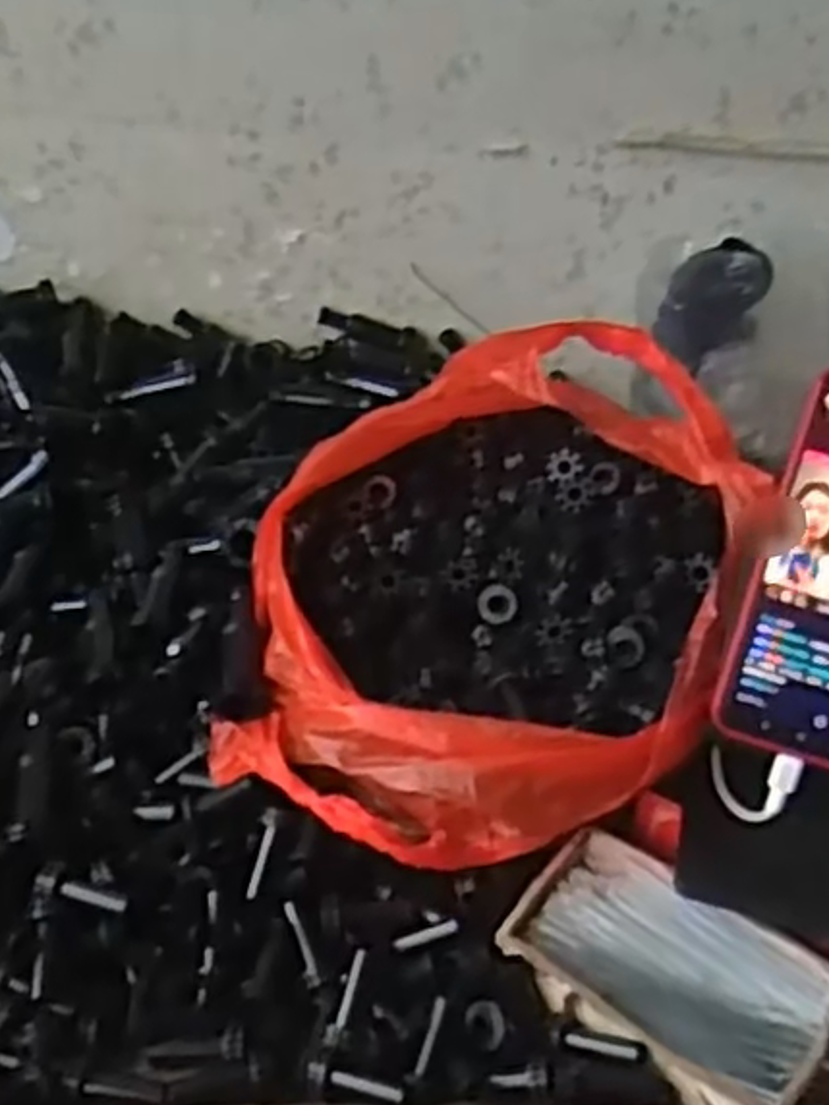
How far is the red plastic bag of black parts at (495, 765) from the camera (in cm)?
55.6
